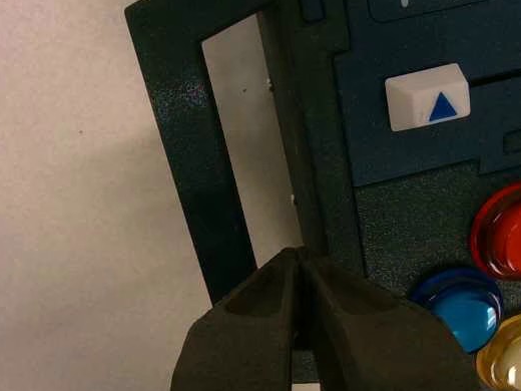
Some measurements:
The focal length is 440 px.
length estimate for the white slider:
2.0 cm.
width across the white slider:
1.4 cm.
